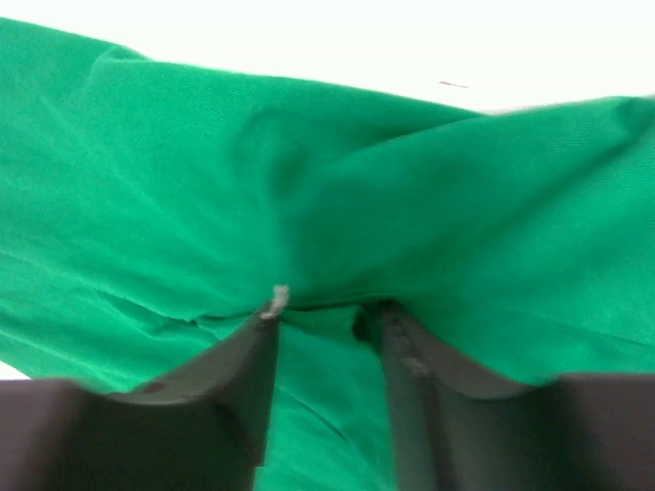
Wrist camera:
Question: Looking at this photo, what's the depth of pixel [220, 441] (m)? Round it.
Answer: Looks like 0.07 m.

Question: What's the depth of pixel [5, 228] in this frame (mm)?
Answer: Roughly 205 mm.

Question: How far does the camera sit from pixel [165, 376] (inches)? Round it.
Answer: Pixel [165, 376] sits about 3 in away.

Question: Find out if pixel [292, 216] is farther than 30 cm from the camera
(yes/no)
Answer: no

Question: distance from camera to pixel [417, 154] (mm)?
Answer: Close to 118 mm.

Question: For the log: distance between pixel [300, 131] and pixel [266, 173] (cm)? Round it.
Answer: That's roughly 2 cm.

